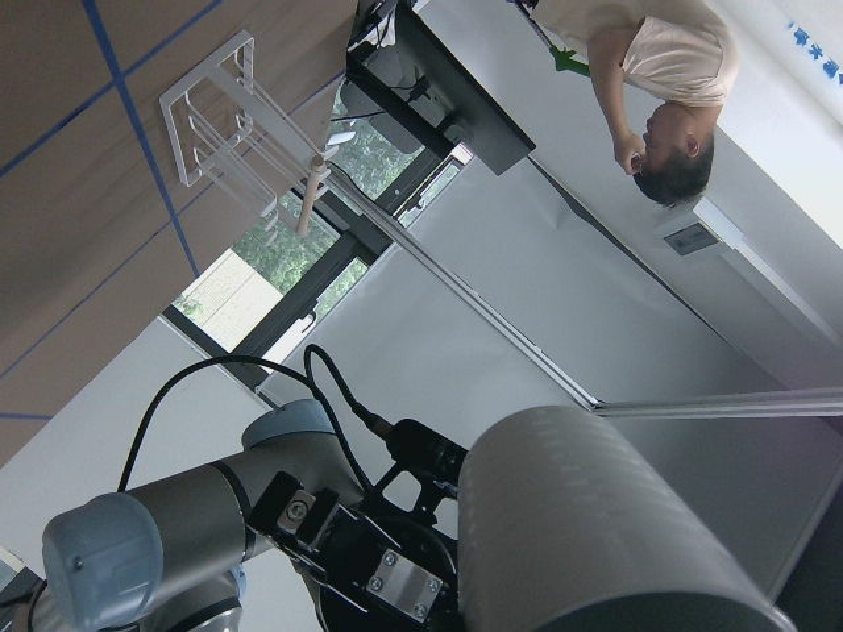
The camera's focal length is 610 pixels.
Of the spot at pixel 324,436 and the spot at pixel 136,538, the spot at pixel 136,538 is lower.
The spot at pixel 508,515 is 37.7 cm above the work surface.
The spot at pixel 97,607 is 31.5 cm above the work surface.
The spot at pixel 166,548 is 32.3 cm above the work surface.
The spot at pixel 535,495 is 37.9 cm above the work surface.
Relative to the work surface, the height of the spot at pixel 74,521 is 26.9 cm.
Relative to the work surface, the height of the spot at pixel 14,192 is 0.0 cm.
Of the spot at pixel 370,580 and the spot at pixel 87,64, the spot at pixel 370,580 is higher.
